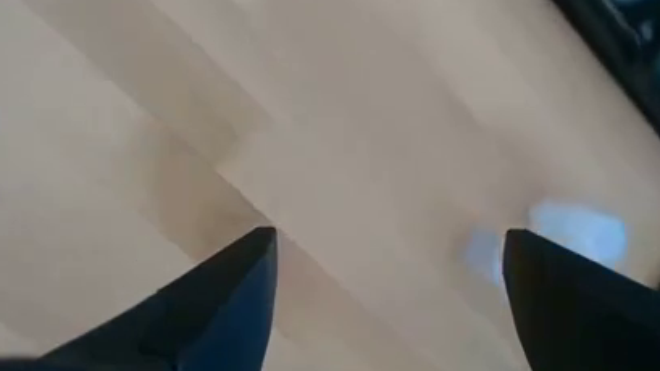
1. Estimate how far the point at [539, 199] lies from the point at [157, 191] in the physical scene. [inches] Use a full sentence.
Taking depth into account, the point at [157, 191] and the point at [539, 199] are 10.3 inches apart.
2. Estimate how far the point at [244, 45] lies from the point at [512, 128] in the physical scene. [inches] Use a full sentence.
Taking depth into account, the point at [512, 128] and the point at [244, 45] are 7.6 inches apart.
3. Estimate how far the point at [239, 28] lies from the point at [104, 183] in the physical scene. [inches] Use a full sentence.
Taking depth into account, the point at [104, 183] and the point at [239, 28] are 4.8 inches apart.
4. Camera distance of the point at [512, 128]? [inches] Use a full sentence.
The picture puts the point at [512, 128] at a depth of 14.1 inches.
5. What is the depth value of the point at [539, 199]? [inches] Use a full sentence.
The z-distance from the camera to the point at [539, 199] is 14.6 inches.
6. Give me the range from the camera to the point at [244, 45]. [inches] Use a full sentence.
The point at [244, 45] has a depth from the camera of 12.3 inches.
